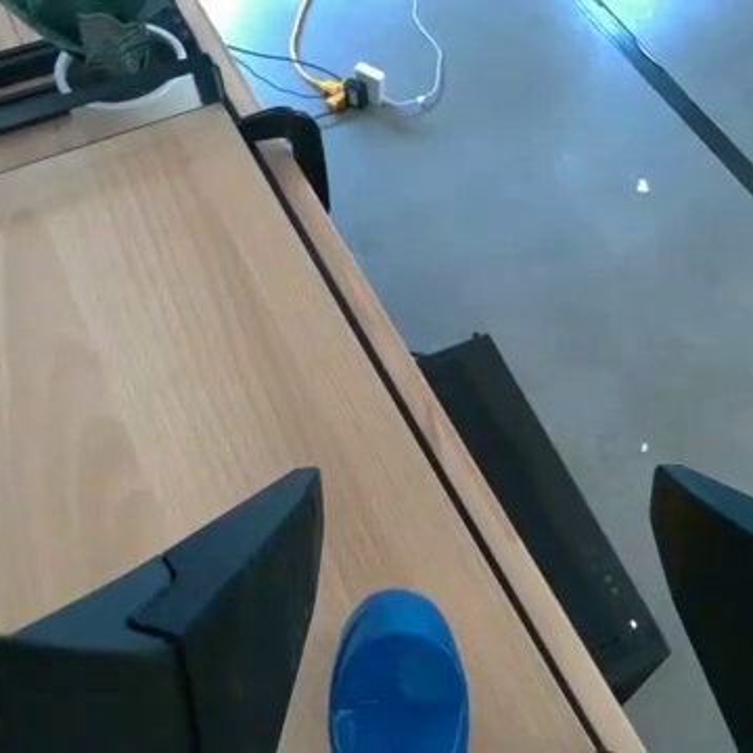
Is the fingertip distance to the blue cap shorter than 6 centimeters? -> No
